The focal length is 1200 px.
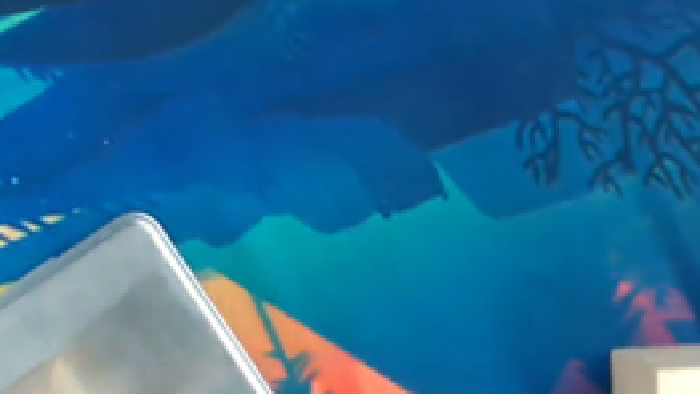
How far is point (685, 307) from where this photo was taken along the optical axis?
13.91 inches

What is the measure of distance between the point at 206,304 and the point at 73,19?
0.279 ft

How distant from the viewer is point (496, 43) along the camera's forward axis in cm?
34.1

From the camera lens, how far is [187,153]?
326 millimetres

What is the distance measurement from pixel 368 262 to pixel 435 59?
59 mm

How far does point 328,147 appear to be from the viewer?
1.093ft

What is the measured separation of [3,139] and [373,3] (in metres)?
0.108

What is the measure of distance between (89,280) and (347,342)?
75 millimetres

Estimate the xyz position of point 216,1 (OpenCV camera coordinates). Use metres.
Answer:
(-0.036, -0.054, 0.326)

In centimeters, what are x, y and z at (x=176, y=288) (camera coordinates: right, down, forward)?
(-4.5, 2.4, 31.3)

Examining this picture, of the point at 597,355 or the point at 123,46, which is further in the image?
the point at 597,355

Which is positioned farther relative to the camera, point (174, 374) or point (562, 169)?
point (562, 169)

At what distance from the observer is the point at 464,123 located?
1.115 ft

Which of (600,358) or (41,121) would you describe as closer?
(41,121)

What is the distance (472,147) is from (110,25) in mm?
106

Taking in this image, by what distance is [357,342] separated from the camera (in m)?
0.337

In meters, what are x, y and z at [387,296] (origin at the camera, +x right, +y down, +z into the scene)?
(0.010, 0.028, 0.338)

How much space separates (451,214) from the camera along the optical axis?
340 mm

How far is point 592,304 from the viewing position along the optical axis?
13.71 inches

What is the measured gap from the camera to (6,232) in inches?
12.52

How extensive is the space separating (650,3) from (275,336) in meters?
0.142
